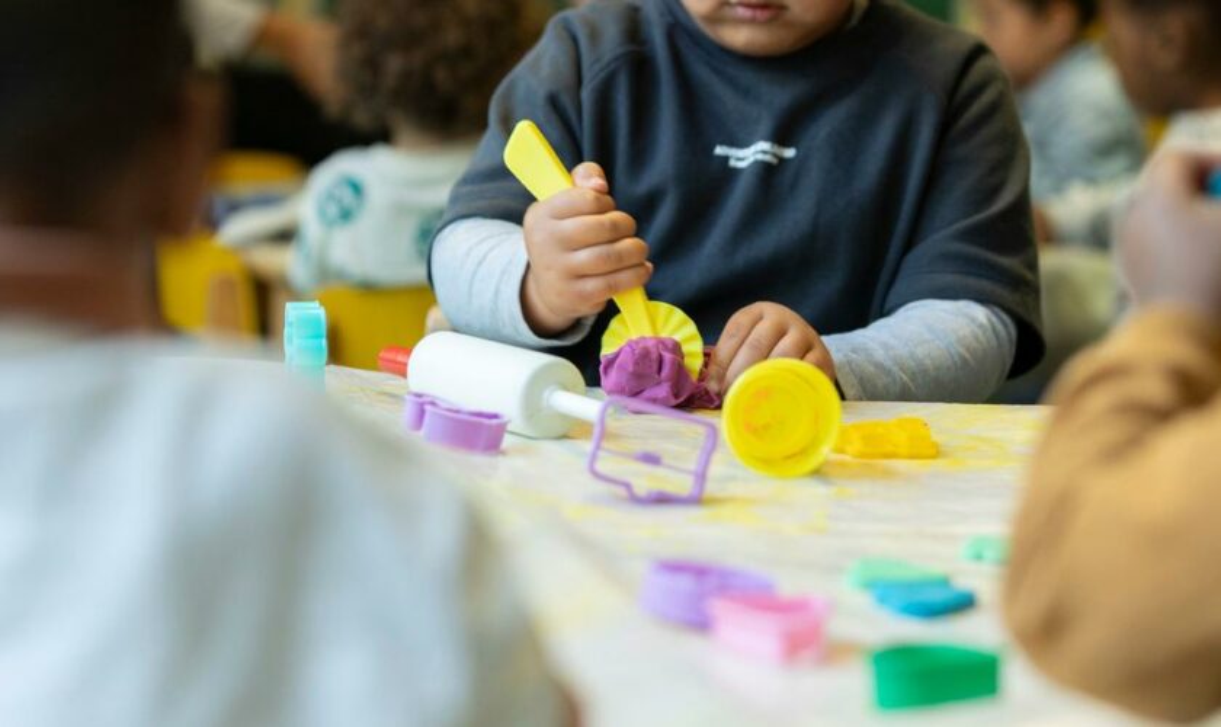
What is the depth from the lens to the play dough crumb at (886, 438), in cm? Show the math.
Edge pixels: (835, 444), (938, 444)
Real size across the line of sight ≈ 4.7 cm
Size in pixels = 938 - 835 = 103 px
Focal length ≈ 2620 px
Depth = focal length · real size / size in pixels = 2620 · 4.7 / 103 = 119.6 cm
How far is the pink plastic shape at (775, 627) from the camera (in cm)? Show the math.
Edge pixels: (710, 627), (825, 631)
Real size across the line of sight ≈ 4.1 cm
Size in pixels = √((825 - 710)² + (631 - 627)²) = 115 px
Depth = focal length · real size / size in pixels = 2620 · 4.1 / 115 = 93.4 cm
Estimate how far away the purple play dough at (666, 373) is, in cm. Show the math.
Edge pixels: (599, 373), (720, 399)
Real size across the line of sight ≈ 5.9 cm
Size in pixels = √((720 - 599)² + (399 - 373)²) = 124 px
Depth = focal length · real size / size in pixels = 2620 · 5.9 / 124 = 124.7 cm
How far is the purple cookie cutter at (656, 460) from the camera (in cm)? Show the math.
Edge pixels: (591, 439), (709, 470)
Real size across the line of sight ≈ 5.3 cm
Size in pixels = √((709 - 591)² + (470 - 439)²) = 122 px
Depth = focal length · real size / size in pixels = 2620 · 5.3 / 122 = 113.8 cm
